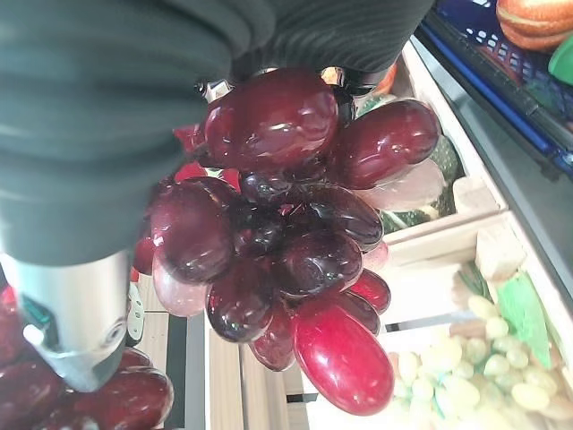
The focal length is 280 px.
lens-to-spot at 77,364 distance: 0.068 m.
camera depth of the spot at 39,97: 0.040 m.
which nearer the spot at 515,124 vs the spot at 294,78: The spot at 294,78.
depth to the spot at 310,74: 0.071 m.
depth to the spot at 490,368: 0.308 m.
the spot at 347,46 camera depth: 0.074 m.
